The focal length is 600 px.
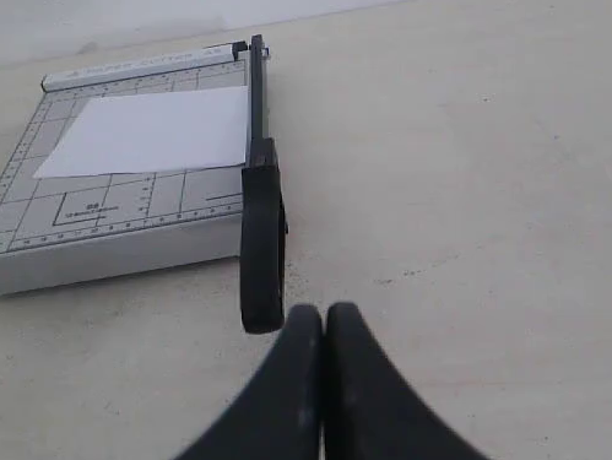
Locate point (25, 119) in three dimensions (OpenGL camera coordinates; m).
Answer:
(-0.257, 0.102, -0.561)

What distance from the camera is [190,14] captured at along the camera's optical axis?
627 mm

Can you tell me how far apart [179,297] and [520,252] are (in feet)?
0.659

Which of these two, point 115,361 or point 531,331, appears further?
point 115,361

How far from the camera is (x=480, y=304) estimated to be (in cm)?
32.5

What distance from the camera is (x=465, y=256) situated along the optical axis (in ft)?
1.151

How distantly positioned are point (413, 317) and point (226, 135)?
7.27 inches

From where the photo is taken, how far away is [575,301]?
1.038 ft

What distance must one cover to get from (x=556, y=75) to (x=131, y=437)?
399 mm

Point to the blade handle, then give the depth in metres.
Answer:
[261, 249], 0.294 metres

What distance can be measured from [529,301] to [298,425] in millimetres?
271

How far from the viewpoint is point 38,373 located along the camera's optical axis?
342mm

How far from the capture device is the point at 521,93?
0.462 meters

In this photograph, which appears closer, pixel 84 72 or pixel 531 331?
pixel 531 331

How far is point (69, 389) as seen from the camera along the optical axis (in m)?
0.331

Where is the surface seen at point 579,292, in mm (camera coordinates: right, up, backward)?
(144, -33, -320)

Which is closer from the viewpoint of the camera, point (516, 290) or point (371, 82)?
point (516, 290)

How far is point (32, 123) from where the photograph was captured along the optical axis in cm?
47.3

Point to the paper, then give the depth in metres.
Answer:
(151, 131), 0.437 metres
